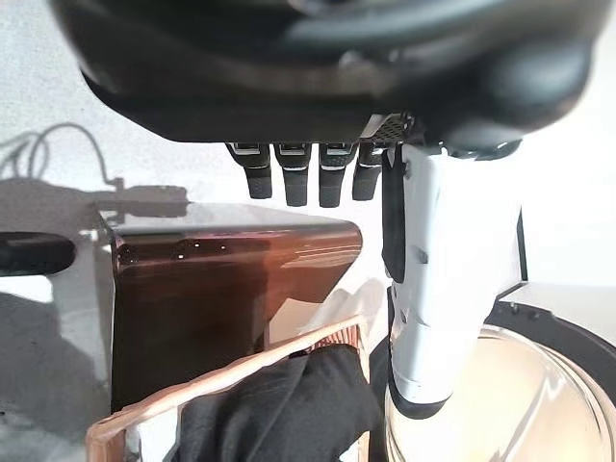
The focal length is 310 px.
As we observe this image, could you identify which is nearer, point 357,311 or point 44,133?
point 44,133

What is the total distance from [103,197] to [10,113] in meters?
0.16

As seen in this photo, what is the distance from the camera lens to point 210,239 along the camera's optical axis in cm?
27.3

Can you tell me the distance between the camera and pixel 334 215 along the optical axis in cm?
77.0

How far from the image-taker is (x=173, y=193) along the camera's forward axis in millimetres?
553

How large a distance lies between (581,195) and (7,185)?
171.1cm

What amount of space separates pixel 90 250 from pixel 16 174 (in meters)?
0.14

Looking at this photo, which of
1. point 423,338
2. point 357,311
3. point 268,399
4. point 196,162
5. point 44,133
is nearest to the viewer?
point 423,338

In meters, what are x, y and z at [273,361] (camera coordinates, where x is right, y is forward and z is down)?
(-0.033, 0.245, 0.106)

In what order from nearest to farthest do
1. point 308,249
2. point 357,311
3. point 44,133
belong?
point 308,249
point 44,133
point 357,311

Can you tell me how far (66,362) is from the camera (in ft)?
1.53

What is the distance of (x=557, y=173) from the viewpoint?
1.29m

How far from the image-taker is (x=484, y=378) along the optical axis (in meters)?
0.43

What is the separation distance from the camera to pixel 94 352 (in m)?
0.48

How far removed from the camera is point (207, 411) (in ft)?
0.70

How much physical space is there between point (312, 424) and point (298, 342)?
0.06 m

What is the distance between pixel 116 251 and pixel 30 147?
0.37 metres

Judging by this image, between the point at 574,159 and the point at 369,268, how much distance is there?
1.06m

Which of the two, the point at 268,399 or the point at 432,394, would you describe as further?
the point at 268,399

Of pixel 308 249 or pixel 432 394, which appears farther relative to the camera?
pixel 308 249

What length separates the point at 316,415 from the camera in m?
0.25

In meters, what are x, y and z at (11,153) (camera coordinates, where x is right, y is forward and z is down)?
(-0.428, 0.433, -0.105)

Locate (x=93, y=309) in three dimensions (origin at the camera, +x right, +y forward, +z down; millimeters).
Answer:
(-347, 486, 128)
